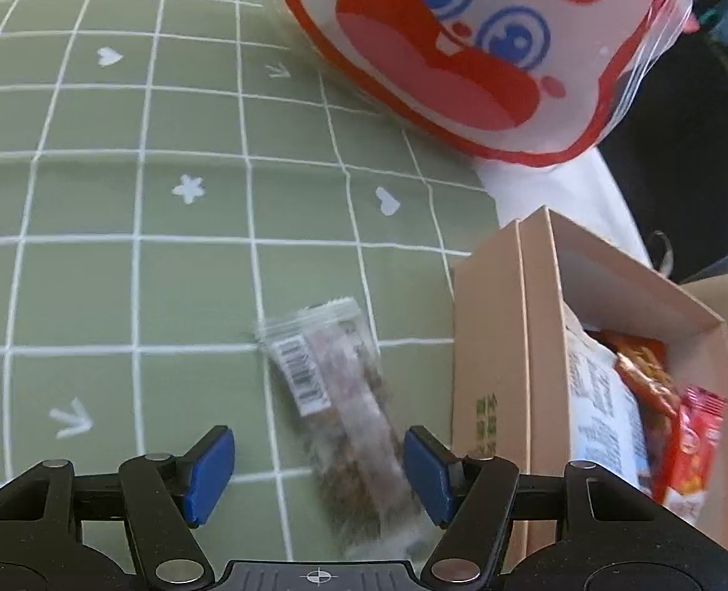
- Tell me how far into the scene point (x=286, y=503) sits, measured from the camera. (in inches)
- Approximately 6.2 in
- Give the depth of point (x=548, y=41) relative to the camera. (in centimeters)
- Approximately 20.2 cm
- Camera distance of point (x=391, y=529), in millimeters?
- Approximately 170 mm
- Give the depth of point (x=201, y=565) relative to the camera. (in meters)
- Approximately 0.058 m
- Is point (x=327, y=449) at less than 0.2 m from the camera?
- Yes
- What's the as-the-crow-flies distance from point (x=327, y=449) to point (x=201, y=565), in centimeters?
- Approximately 11.6 cm
